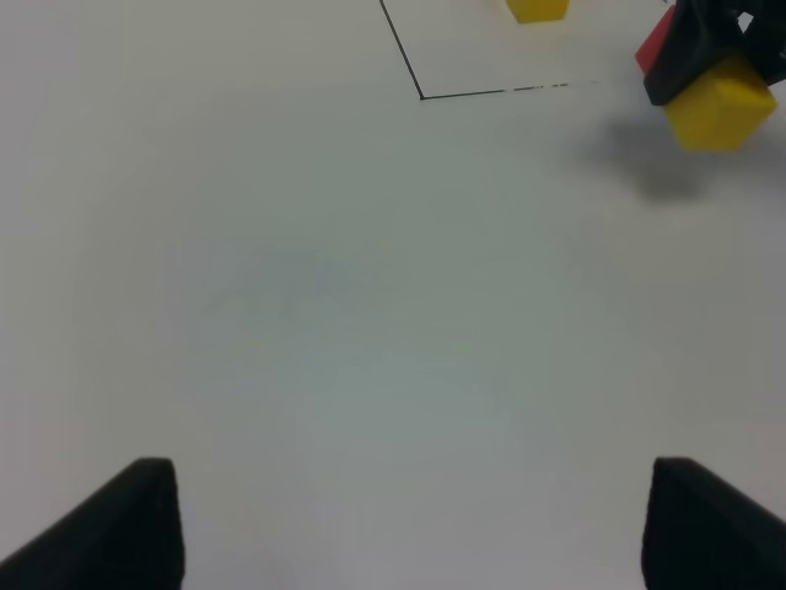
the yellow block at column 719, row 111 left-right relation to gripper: right
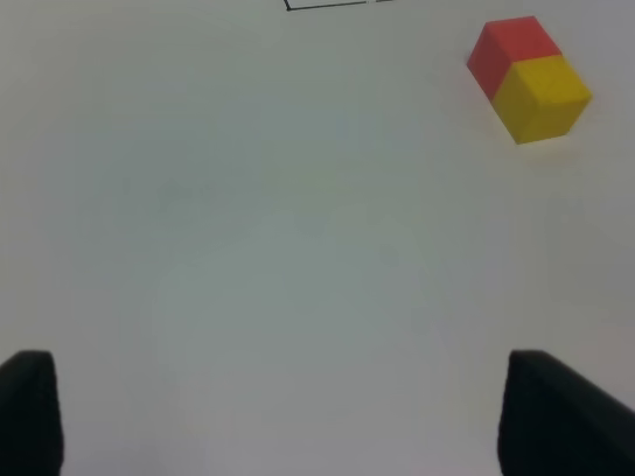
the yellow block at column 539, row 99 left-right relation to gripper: right
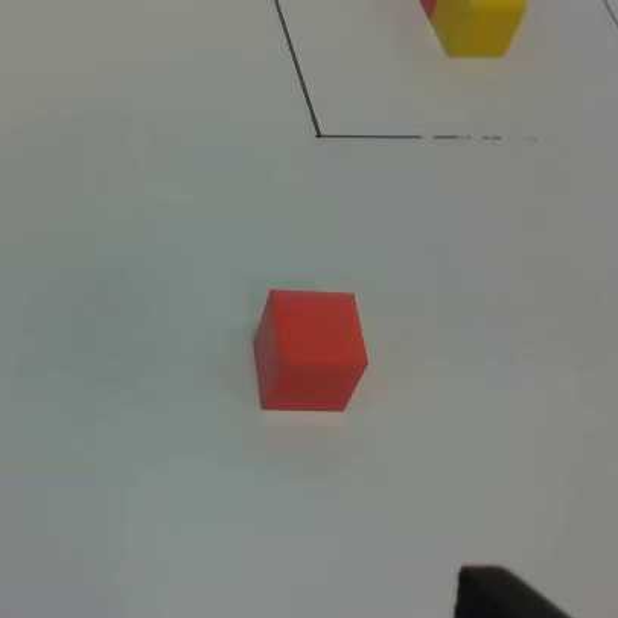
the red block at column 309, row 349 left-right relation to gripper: right
